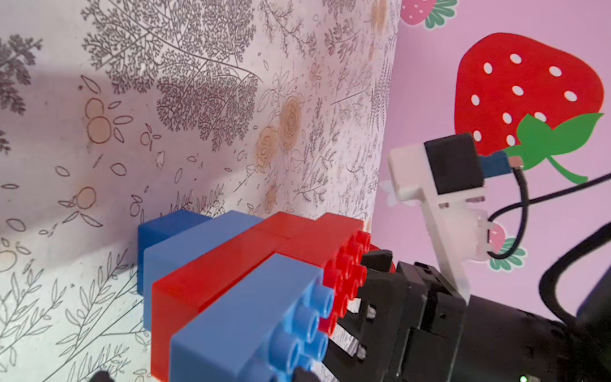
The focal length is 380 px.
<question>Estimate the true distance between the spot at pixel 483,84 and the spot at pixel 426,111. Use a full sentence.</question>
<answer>The real-world distance between the spot at pixel 483,84 and the spot at pixel 426,111 is approximately 8.1 cm.</answer>
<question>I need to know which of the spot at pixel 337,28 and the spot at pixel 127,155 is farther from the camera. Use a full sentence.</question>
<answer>Between the spot at pixel 127,155 and the spot at pixel 337,28, the one that lies farther from the camera is the spot at pixel 337,28.</answer>
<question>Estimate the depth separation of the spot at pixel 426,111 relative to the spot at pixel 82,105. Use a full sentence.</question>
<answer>Along the depth axis, the spot at pixel 426,111 lies beyond the spot at pixel 82,105 by 55.3 cm.</answer>
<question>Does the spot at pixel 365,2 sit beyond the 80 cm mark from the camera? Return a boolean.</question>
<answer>False</answer>
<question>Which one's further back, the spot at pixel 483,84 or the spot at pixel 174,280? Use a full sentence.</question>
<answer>For the spot at pixel 483,84 versus the spot at pixel 174,280, the deeper object is the spot at pixel 483,84.</answer>
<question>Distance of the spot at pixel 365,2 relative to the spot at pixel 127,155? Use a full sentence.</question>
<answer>In the real scene, the spot at pixel 127,155 and the spot at pixel 365,2 are separated by 35.8 cm, point to point.</answer>
